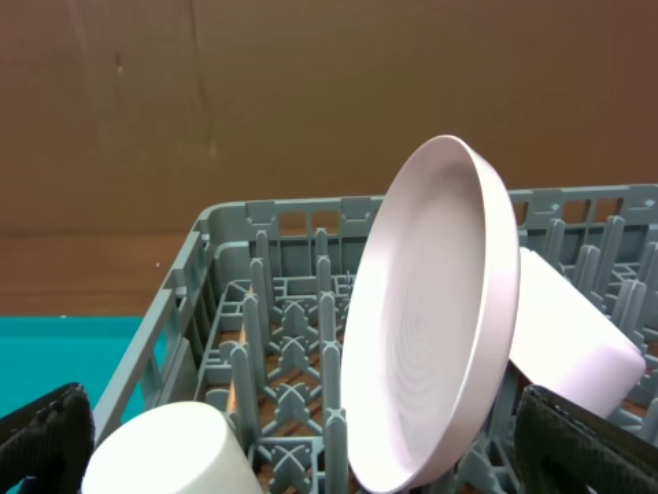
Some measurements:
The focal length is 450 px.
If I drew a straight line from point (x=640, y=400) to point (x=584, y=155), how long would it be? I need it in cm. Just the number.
36.7
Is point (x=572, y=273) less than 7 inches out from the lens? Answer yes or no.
No.
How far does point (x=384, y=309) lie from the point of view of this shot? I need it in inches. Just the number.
12.3
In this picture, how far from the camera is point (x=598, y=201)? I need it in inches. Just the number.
17.6
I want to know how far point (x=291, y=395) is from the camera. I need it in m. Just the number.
0.301
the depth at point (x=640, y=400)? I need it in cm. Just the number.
32.0
